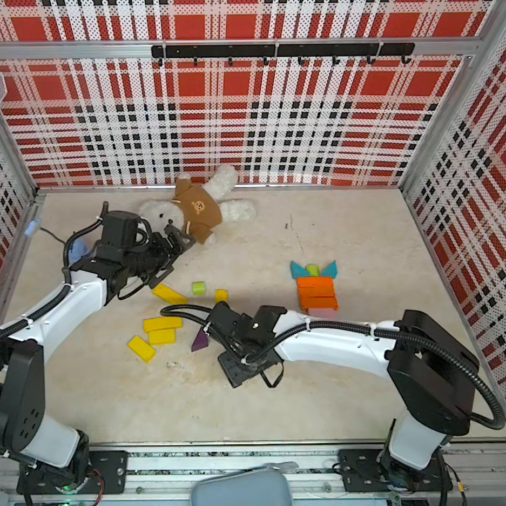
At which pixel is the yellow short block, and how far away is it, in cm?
(157, 337), 91.5 cm
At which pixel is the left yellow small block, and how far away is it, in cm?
(142, 349), 90.6 cm
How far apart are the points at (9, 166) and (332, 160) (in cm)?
96.4
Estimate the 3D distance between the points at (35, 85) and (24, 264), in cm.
46.6
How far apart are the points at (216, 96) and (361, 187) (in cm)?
56.6
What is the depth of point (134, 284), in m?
1.016
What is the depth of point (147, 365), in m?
0.886
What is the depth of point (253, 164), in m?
1.246
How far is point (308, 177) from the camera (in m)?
1.277
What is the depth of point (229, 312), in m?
0.691
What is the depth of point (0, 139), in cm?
107.9
